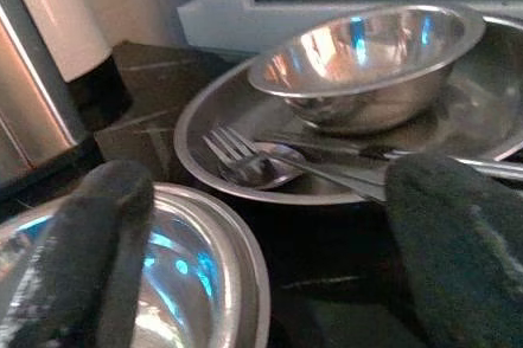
The distance between the camera and the bowl @ (368,70) comes out to 279 millimeters.
The span of the bowl @ (368,70) from edge to edge is 95 millimeters.
The Euclidean distance from the bowl @ (368,70) to the plate @ (512,85) measures 77 millimeters.
